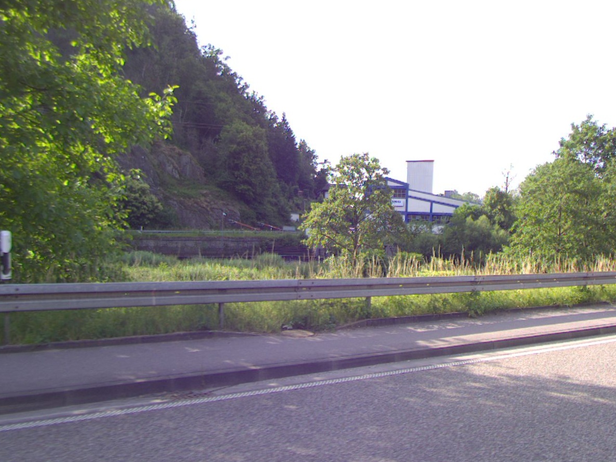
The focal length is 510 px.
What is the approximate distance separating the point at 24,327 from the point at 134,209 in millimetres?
75748

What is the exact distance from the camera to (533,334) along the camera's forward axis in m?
8.42

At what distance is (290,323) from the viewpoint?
823 cm

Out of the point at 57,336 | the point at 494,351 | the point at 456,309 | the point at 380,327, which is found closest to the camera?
the point at 57,336

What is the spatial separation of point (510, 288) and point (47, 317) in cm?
869

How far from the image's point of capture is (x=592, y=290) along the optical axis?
12370 millimetres

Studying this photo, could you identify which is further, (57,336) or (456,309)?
(456,309)

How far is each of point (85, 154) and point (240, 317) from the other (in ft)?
16.2

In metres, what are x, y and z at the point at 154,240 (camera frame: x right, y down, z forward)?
(-21.49, 1.28, 72.50)

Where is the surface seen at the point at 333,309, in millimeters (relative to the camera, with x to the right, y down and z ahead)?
(447, 1291, 8642)

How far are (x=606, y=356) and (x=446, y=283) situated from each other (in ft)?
10.5

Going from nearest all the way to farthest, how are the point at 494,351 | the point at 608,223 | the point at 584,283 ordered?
1. the point at 494,351
2. the point at 584,283
3. the point at 608,223

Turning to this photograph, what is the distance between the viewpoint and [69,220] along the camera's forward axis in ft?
27.5

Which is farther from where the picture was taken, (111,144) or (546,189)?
(546,189)

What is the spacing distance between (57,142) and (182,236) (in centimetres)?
6759

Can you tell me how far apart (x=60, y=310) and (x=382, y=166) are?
2561 cm

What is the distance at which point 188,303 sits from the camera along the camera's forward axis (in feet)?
24.2

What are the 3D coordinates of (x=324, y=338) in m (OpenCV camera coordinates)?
(0.23, 1.47, 7.21)

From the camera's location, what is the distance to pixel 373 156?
1224 inches

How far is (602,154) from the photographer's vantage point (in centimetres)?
4015

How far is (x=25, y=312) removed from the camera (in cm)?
649

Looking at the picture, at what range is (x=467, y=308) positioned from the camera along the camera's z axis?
9.62 m

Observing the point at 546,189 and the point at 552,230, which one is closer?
the point at 552,230
